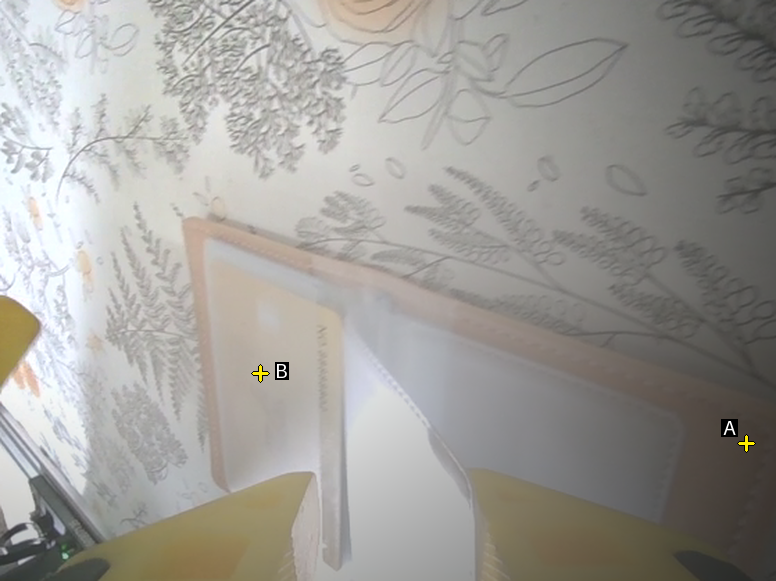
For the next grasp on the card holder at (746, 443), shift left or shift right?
Right
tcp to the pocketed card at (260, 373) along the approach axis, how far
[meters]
0.067 meters
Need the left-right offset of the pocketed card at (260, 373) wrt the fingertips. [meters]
Left: 0.037 meters
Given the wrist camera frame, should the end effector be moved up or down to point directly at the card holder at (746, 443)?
Up
